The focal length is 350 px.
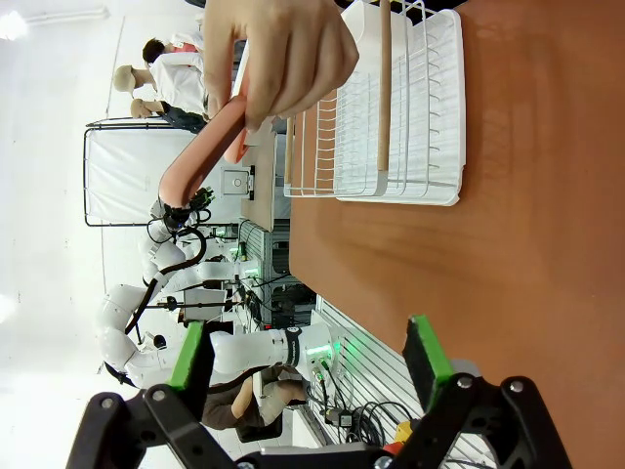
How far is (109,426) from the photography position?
0.262 feet

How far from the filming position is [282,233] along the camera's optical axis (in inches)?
85.26

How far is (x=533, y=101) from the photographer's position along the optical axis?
0.347m

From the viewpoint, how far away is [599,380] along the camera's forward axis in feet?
0.858

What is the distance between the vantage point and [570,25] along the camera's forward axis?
0.272 meters

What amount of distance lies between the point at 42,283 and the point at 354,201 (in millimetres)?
4306

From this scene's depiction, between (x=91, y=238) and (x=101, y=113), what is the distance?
1.531 metres

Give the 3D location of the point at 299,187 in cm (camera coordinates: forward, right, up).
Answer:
(114.5, -4.4, 17.4)

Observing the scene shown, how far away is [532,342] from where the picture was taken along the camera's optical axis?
0.355 m

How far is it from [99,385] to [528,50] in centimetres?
488.5

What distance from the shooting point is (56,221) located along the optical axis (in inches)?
136.31

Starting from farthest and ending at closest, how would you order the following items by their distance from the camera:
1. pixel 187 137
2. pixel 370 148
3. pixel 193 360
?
pixel 187 137
pixel 370 148
pixel 193 360

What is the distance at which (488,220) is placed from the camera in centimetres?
43.2

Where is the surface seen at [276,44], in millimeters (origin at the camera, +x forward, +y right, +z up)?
(214, -24, 133)

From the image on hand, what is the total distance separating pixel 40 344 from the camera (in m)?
3.375

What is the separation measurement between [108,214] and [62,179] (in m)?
1.172

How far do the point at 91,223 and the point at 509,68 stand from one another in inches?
143.33

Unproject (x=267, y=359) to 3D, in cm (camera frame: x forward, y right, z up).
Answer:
(101.2, -13.7, -35.2)

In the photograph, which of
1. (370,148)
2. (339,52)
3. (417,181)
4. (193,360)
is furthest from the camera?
(370,148)

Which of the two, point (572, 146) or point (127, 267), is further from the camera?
point (127, 267)

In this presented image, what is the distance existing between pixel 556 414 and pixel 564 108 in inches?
13.73

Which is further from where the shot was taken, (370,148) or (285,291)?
(285,291)

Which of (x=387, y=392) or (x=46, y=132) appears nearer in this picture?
(x=387, y=392)
